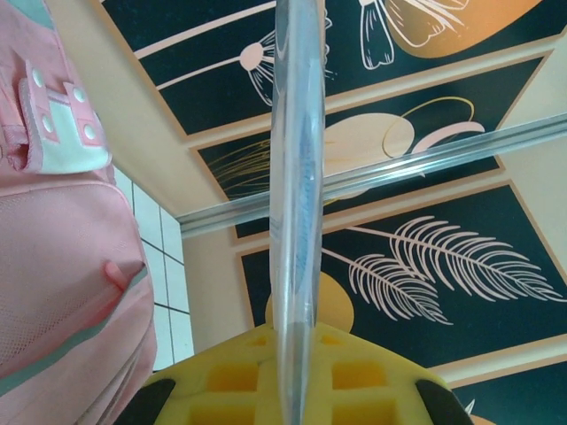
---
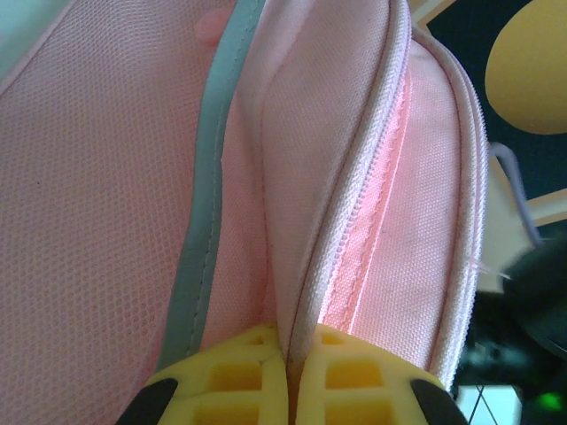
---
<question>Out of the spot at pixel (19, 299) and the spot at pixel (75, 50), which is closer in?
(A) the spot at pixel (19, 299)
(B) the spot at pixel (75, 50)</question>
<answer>A</answer>
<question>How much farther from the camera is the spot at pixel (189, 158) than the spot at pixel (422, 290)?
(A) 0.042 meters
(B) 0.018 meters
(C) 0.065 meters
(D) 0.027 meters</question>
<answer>A</answer>
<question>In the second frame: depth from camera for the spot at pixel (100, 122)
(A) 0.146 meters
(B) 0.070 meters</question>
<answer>A</answer>
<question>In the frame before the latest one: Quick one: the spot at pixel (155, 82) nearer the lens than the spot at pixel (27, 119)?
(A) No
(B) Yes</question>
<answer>A</answer>
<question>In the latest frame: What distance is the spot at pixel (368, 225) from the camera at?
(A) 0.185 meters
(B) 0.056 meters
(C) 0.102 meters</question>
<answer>C</answer>
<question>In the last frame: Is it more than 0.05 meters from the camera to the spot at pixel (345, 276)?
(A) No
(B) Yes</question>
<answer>B</answer>
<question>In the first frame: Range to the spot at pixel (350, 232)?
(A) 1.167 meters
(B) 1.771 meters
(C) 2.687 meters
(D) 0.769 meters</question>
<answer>D</answer>
